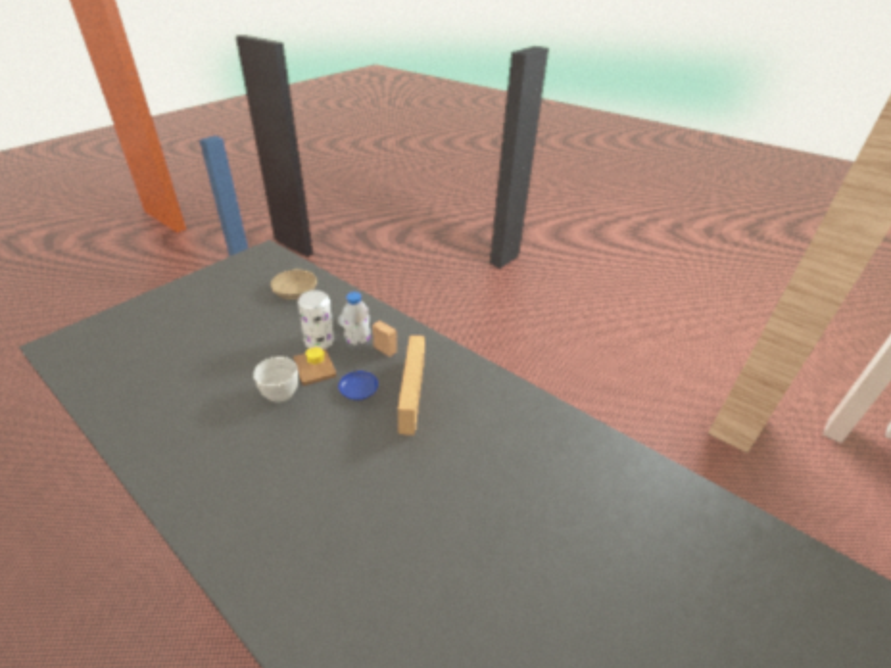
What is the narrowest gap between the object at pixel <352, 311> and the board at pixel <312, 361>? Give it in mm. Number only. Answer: 51
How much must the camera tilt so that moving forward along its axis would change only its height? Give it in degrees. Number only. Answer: 52
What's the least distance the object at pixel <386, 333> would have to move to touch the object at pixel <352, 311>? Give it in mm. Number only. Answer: 15
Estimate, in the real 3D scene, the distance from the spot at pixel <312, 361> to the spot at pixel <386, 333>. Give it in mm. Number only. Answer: 172
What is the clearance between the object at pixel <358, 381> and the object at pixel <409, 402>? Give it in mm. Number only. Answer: 56
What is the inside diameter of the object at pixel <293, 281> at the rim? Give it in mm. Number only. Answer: 111
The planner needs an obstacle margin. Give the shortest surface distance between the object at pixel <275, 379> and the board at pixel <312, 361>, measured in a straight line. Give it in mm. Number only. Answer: 14
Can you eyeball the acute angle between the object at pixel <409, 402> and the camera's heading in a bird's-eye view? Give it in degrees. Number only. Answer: 1
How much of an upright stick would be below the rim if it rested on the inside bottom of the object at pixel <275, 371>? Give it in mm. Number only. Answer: 58
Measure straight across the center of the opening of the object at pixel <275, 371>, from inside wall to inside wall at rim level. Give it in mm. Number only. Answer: 81
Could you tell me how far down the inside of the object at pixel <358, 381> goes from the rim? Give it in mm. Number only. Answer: 11
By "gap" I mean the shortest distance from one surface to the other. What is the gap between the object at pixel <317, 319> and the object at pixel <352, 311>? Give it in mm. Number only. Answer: 27
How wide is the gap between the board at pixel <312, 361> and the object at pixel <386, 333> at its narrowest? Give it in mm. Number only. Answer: 106
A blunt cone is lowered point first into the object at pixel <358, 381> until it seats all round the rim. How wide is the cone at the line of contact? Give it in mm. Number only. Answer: 79
